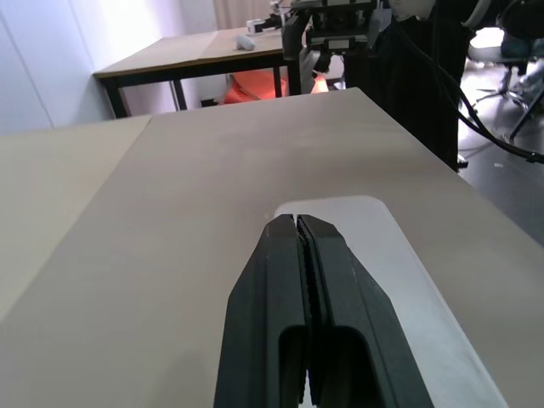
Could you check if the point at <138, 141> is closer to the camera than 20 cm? no
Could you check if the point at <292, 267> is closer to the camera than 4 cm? no
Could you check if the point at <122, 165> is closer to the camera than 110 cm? yes
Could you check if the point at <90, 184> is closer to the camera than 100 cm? yes
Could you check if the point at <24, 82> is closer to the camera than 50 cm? no
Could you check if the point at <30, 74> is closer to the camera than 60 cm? no
